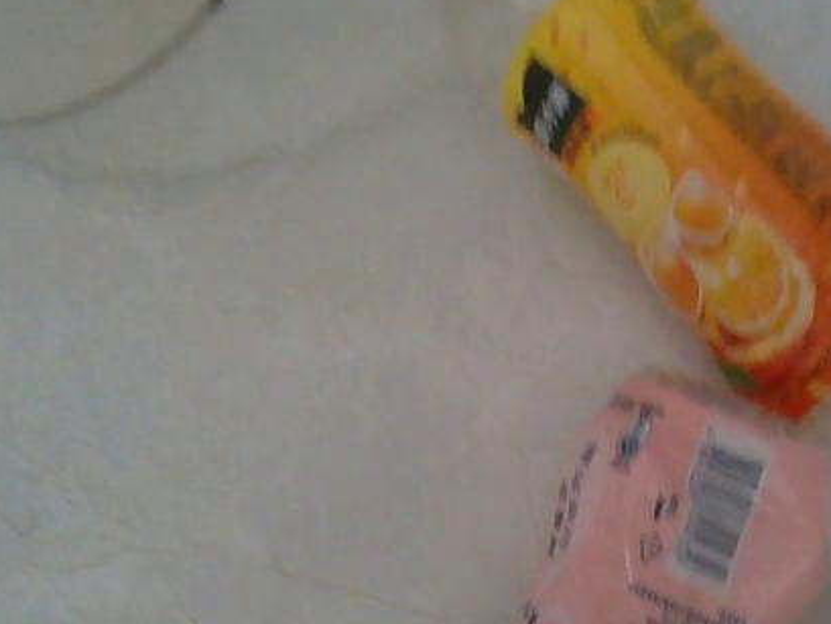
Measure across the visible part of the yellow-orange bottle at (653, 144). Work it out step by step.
True size ≈ 5.2 cm
Edges: (594, 204), (743, 55)
Apparent size = √((743 − 594)² + (204 − 55)²) = 211 px
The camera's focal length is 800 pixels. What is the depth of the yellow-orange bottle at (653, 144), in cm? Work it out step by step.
Distance = focal length × true size / apparent size = 800 × 5.2 / 211 = 19.7 cm
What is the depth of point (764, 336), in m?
0.192
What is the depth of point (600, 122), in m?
0.206
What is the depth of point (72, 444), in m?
0.305
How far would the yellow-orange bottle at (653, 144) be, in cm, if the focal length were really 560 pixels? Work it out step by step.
Distance = focal length × true size / apparent size = 560 × 5.2 / 211 = 13.8 cm
